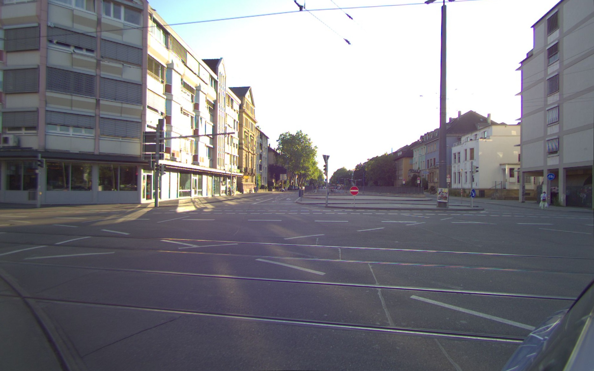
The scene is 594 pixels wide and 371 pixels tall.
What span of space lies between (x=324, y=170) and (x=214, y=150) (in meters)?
23.4

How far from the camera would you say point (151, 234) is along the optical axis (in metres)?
9.10

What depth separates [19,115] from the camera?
882 inches

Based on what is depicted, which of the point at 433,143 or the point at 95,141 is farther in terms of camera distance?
the point at 433,143

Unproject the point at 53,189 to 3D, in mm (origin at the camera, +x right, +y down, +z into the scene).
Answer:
(-19670, 581, 25192)

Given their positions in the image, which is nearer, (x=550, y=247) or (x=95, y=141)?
(x=550, y=247)

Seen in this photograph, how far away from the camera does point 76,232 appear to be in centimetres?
936

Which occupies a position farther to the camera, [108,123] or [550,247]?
[108,123]

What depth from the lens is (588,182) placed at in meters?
29.2

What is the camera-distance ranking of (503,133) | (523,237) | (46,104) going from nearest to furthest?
(523,237) < (46,104) < (503,133)

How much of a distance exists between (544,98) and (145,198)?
41.9 metres

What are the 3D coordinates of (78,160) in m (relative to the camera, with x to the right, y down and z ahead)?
(-15.94, -1.56, 22.86)

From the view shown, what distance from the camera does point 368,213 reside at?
16413 mm

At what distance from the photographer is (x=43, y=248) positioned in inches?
272

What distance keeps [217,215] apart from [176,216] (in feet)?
6.35

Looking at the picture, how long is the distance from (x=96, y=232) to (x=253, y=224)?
503 centimetres

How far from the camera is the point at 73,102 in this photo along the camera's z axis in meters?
22.8

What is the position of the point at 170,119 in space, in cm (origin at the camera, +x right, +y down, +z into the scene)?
(-1214, -597, 3036)

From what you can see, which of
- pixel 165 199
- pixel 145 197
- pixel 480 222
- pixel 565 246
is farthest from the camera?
pixel 165 199

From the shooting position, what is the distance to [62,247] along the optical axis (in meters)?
7.12

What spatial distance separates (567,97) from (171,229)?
37.2 m

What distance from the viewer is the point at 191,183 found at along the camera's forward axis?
36247 millimetres

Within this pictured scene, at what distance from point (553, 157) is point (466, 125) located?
3931 centimetres
